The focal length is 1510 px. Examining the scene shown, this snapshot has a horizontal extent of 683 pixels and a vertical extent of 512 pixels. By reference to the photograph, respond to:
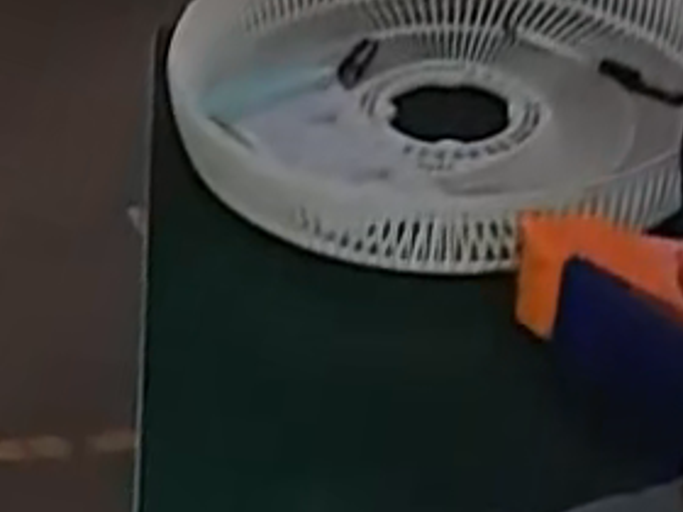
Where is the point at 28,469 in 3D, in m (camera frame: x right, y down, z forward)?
(-0.387, 0.263, 1.841)

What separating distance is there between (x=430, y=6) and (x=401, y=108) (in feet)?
0.488

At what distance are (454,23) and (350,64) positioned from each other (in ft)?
0.456

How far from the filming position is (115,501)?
1810mm

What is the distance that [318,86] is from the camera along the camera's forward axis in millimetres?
1005

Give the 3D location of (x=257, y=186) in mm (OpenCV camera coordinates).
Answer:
(-50, -41, 893)

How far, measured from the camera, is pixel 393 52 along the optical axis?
1053 mm

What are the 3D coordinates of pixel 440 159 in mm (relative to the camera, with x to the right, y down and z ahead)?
(63, -61, 969)

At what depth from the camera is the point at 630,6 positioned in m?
1.068

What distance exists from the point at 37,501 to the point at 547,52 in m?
1.049

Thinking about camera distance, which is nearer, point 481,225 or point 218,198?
point 481,225

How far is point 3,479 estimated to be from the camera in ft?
6.084

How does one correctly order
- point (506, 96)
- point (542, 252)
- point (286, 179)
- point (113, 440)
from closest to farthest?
point (542, 252), point (286, 179), point (506, 96), point (113, 440)

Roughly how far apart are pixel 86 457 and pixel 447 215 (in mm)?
1045

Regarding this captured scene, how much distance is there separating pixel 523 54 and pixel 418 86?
8.7 cm

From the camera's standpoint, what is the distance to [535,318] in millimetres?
824

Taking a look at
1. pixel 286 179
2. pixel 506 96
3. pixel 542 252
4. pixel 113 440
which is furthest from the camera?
pixel 113 440

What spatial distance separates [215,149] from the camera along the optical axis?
906 millimetres

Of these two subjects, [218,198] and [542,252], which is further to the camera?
[218,198]

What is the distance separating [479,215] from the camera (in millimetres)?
848

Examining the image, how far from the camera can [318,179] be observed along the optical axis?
86.9 centimetres

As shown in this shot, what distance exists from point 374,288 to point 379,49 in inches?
9.09
